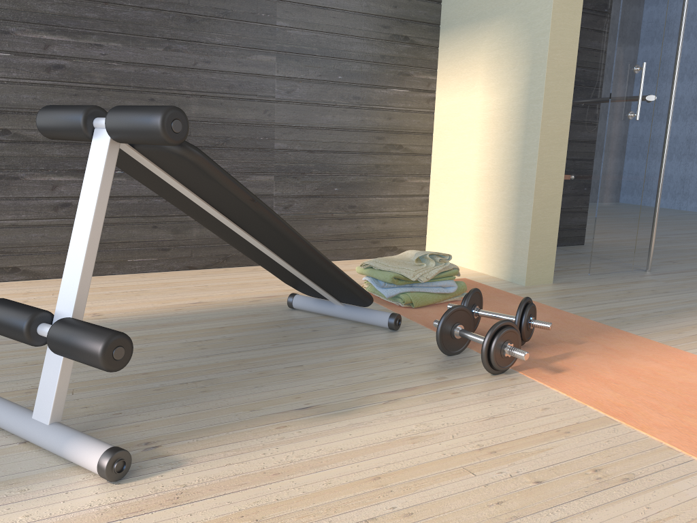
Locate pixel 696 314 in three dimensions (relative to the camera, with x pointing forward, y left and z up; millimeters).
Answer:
(2676, -1543, -237)

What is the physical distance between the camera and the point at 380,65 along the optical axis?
345 centimetres

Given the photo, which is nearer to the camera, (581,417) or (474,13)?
(581,417)

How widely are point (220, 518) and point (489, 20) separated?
2916 millimetres

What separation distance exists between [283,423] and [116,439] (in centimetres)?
39

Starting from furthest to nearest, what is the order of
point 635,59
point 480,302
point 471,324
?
point 635,59 > point 480,302 > point 471,324

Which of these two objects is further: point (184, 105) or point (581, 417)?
point (184, 105)

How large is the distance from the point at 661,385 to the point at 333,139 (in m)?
2.16

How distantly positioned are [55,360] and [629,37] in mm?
3126

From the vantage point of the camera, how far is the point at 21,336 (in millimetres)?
1308

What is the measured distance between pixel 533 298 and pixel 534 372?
101 centimetres

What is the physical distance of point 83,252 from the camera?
4.36ft

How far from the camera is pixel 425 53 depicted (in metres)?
3.58

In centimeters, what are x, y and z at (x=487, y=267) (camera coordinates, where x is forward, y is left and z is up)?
(334, -77, -3)

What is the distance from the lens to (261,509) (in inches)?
45.0

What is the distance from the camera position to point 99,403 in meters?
1.56

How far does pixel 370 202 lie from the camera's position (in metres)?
3.59

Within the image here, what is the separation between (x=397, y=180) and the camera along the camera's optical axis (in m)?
3.65

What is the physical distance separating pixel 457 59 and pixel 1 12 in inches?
90.1

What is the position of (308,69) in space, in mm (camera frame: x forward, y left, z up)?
(3254, 215, 1037)

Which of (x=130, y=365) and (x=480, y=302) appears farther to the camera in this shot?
(x=480, y=302)

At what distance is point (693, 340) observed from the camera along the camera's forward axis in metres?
2.31

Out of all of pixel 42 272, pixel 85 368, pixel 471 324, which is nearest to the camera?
pixel 85 368
